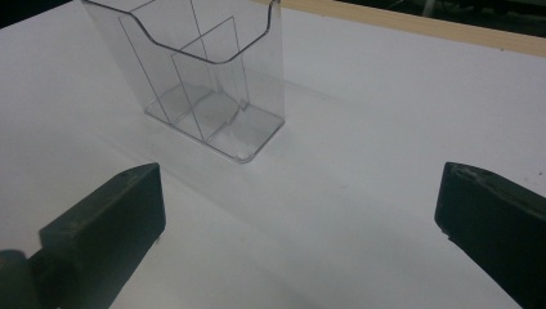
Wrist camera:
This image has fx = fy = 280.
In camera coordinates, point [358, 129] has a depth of 22.7 centimetres.
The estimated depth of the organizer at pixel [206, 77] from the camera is 15.9 centimetres.
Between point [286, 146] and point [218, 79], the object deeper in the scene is point [286, 146].
